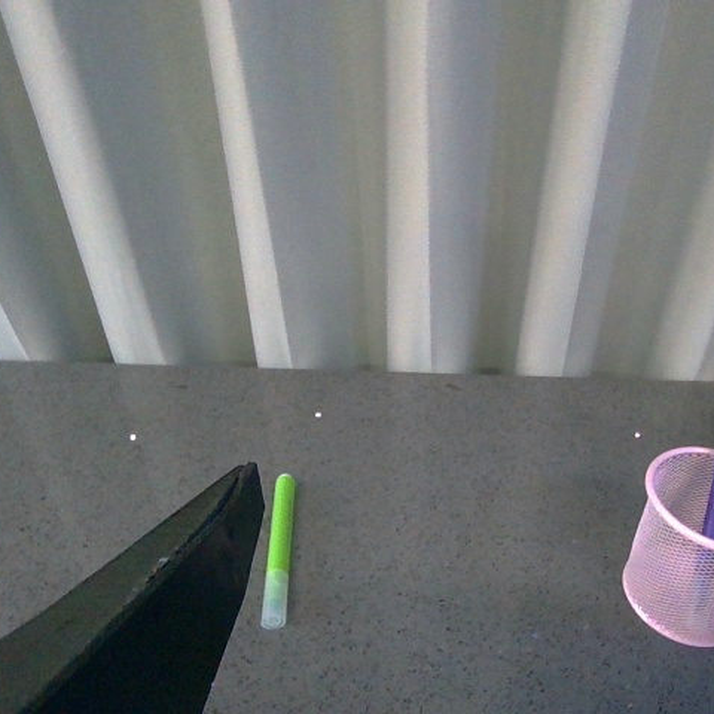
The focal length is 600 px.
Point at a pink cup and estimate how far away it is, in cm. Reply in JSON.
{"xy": [695, 595], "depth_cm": 36.0}
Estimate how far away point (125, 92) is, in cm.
51.6
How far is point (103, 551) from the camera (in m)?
0.429
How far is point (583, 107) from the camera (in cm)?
50.5
